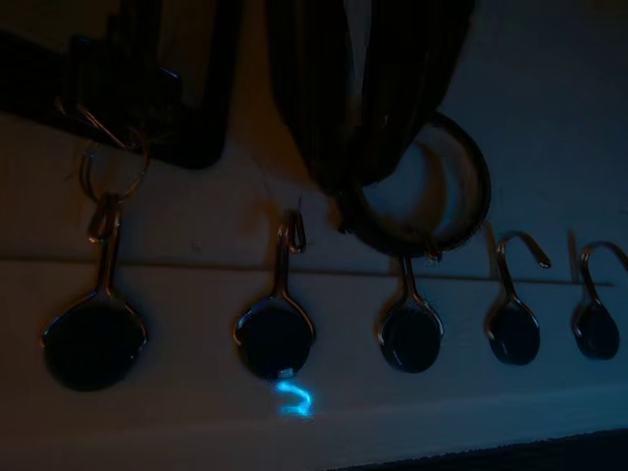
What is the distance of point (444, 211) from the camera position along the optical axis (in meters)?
0.131

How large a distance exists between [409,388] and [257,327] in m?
0.052

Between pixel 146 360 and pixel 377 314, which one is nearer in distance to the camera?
pixel 146 360

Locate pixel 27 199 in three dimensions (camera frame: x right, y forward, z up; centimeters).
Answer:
(-6.7, 9.0, 1.0)

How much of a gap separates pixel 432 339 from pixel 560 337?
60 millimetres

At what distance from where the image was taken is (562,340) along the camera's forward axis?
14.5 centimetres

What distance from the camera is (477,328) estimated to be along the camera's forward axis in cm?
13.2

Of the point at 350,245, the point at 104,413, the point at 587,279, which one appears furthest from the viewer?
the point at 587,279

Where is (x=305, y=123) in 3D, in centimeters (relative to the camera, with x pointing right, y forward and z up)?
(-0.2, 8.0, 2.5)

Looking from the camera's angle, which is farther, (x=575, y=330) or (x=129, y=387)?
(x=575, y=330)

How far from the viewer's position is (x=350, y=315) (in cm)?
11.6

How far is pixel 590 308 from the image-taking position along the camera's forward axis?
0.151 meters

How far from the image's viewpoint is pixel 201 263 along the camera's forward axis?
10.3cm

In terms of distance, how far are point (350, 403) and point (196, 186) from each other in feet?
0.248

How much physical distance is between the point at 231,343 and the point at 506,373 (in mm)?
96

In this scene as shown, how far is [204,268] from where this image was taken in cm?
10.3

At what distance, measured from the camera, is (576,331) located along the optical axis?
148mm
